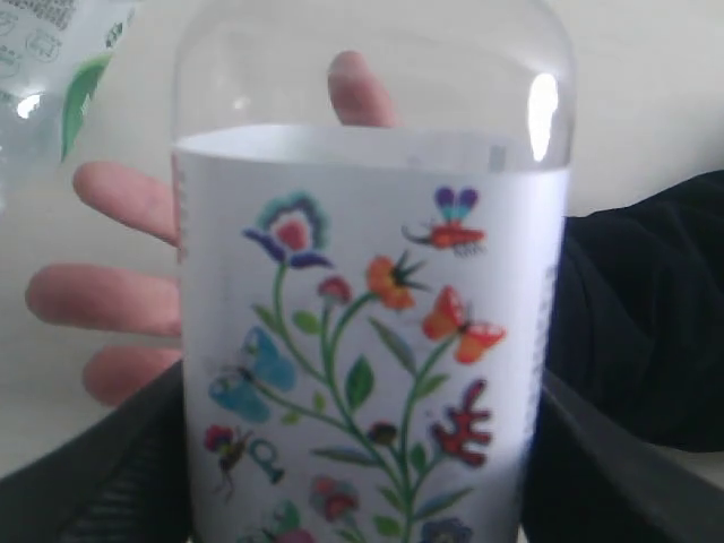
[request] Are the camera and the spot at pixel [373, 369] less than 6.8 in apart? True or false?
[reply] True.
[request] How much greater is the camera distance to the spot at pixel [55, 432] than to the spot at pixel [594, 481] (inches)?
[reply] The depth of the spot at pixel [55, 432] exceeds that of the spot at pixel [594, 481] by 6.5 in.
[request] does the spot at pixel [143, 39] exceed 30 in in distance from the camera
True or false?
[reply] False.
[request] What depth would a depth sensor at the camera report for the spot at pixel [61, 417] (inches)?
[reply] Judging by eye, the spot at pixel [61, 417] is 9.5 in from the camera.
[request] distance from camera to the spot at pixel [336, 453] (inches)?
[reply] The distance from the camera to the spot at pixel [336, 453] comes out to 2.9 in.
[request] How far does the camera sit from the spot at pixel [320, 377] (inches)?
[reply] The spot at pixel [320, 377] is at a depth of 2.8 in.
